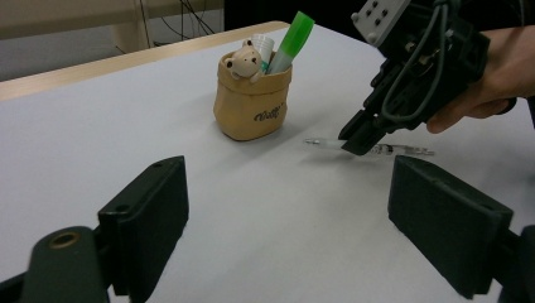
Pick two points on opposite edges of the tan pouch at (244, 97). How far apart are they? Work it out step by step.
Real size ≈ 7.4 cm
Edges: (217, 94), (286, 103)
Size in pixels = √((286 − 217)² + (103 − 94)²) = 70 px
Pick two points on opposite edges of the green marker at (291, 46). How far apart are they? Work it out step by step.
Real size ≈ 2.1 cm
Edges: (281, 41), (299, 51)
Size in pixels = √((299 − 281)² + (51 − 41)²) = 21 px
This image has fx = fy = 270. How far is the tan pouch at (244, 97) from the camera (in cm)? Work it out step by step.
Distance = focal length × real size ÷ size in pixels = 270 × 7.4 ÷ 70 = 28.5 cm
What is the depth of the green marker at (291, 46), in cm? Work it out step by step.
Distance = focal length × real size ÷ size in pixels = 270 × 2.1 ÷ 21 = 27.0 cm
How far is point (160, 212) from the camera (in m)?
0.077
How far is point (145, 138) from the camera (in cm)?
29.6
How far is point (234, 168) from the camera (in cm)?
27.5
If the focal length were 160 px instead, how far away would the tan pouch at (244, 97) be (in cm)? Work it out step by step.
Distance = focal length × real size ÷ size in pixels = 160 × 7.4 ÷ 70 = 16.9 cm
